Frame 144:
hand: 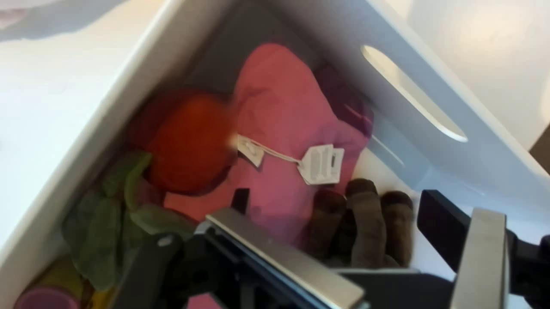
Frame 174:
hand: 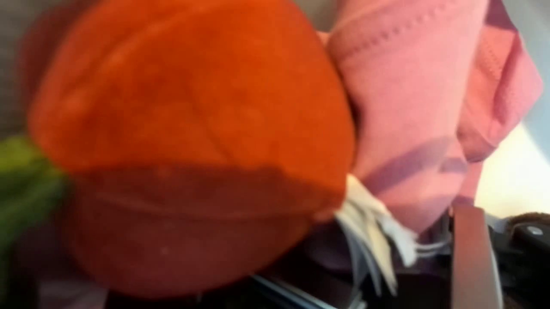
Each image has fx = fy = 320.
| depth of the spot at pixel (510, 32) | 15 cm. |
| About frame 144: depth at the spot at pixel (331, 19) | 20 cm. |
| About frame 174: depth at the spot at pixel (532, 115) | 17 cm. |
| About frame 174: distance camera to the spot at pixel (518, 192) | 17 cm. |
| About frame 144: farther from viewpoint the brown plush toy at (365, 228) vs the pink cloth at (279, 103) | The brown plush toy. |
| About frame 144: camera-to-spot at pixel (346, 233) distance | 31 cm. |
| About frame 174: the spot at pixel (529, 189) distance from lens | 17 cm. |
